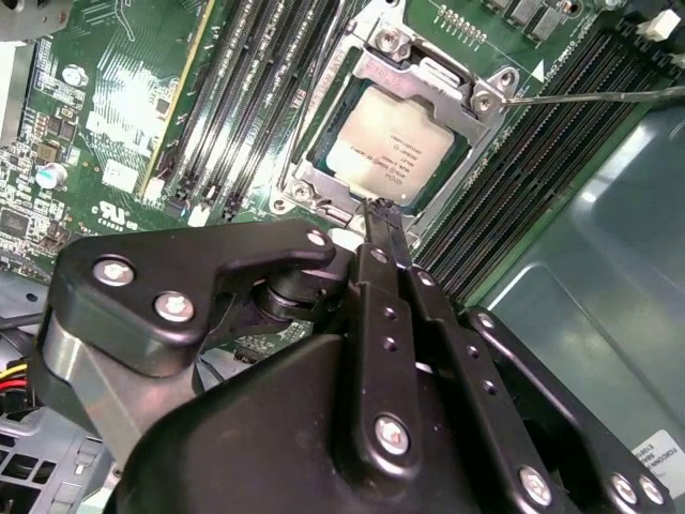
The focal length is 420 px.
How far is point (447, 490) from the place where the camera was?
0.068m

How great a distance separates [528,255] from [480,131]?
0.246 ft

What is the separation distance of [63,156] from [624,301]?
9.15 inches

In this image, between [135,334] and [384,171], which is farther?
[384,171]

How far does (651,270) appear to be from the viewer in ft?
0.503

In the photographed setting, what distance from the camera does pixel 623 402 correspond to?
0.141 meters

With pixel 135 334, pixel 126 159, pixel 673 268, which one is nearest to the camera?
pixel 135 334

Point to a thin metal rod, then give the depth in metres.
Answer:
(599, 96), 0.130 metres

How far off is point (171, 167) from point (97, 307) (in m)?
0.124

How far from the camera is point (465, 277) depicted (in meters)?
0.216

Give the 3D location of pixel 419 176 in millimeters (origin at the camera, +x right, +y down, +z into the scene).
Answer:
(33, -34, 181)

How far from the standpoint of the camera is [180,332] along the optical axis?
0.220 feet

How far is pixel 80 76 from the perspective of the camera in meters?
0.161

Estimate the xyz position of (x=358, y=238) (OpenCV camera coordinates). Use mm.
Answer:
(6, -5, 143)

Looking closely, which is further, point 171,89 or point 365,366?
point 171,89

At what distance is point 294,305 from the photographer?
11.1 cm

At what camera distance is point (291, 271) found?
0.354ft

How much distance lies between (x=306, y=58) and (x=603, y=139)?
13.0cm

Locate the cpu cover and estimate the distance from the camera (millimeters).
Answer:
(428, 80), 162 millimeters
